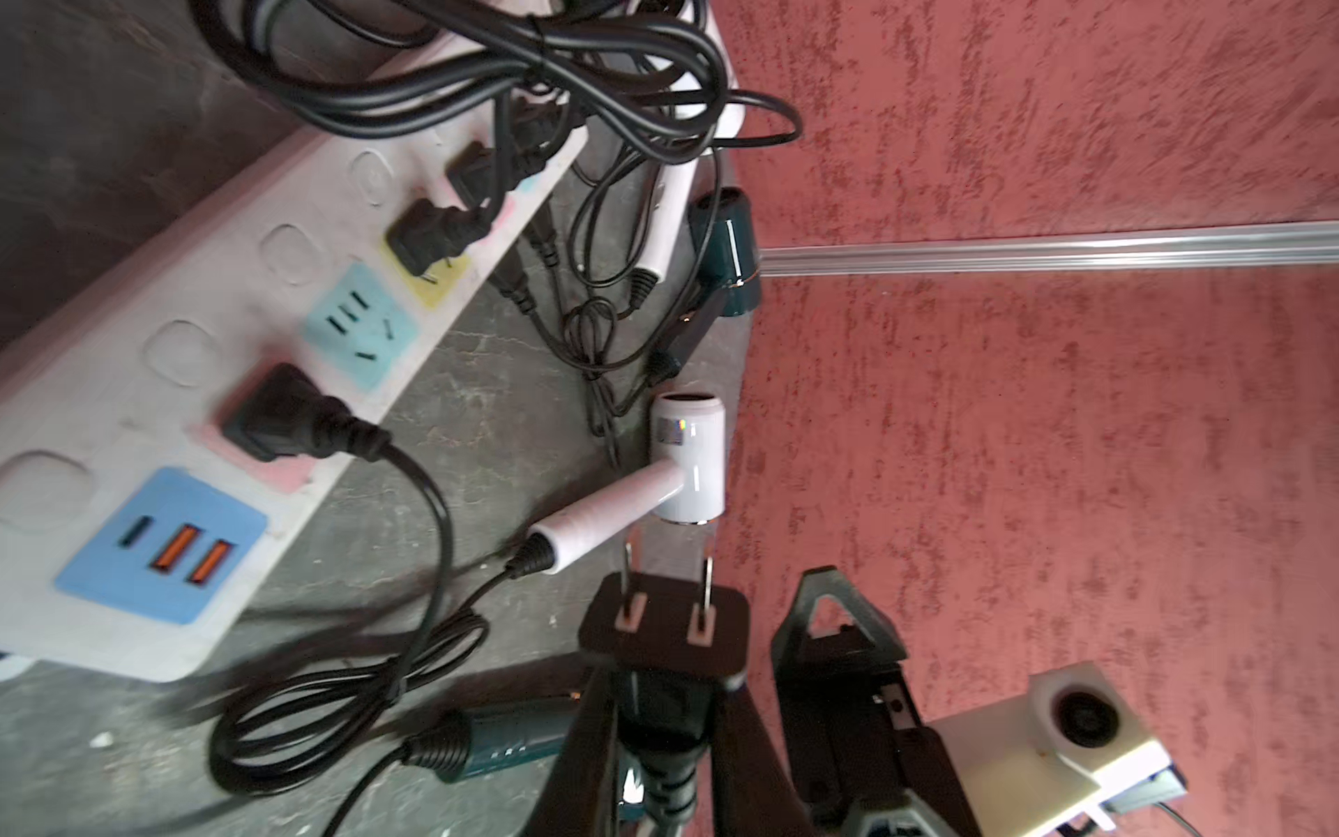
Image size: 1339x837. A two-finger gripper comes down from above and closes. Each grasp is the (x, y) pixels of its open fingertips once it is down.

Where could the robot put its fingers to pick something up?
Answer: [[411, 203], [515, 174]]

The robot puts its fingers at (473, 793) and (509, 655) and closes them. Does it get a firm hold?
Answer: Yes

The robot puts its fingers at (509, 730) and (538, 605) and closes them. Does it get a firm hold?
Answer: No

